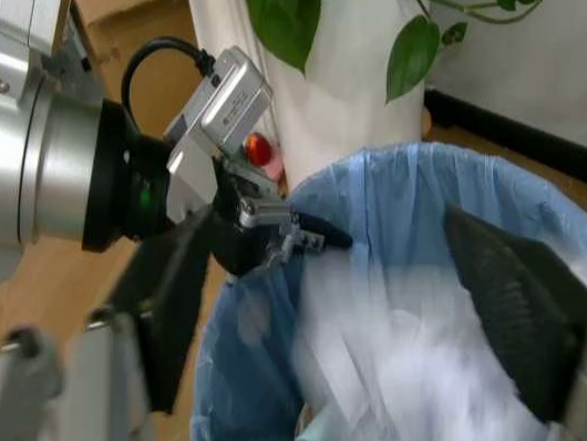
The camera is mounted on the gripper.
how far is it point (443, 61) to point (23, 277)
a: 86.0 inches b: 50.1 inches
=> b
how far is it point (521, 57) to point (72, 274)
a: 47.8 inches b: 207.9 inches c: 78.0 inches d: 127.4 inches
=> a
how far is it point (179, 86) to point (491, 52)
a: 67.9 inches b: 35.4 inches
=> b
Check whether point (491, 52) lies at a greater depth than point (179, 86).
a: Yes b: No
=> b
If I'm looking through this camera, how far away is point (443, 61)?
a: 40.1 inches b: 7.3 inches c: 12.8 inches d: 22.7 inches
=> a
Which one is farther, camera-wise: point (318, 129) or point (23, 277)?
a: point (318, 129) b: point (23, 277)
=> b
